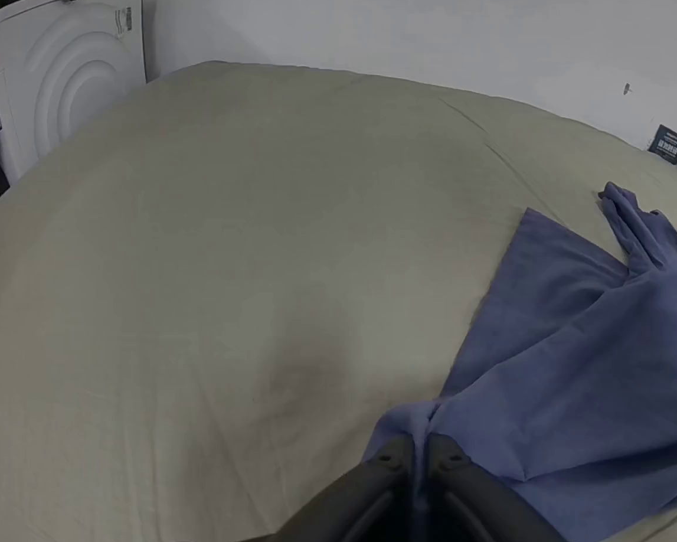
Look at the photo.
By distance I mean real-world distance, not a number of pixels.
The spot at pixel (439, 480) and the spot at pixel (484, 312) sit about 18.3 cm from each other.
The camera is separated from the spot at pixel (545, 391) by 17.3 cm.
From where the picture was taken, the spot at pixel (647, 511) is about 10.6 cm away.
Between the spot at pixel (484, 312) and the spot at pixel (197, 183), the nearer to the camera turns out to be the spot at pixel (484, 312).
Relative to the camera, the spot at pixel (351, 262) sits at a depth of 27.3 cm.
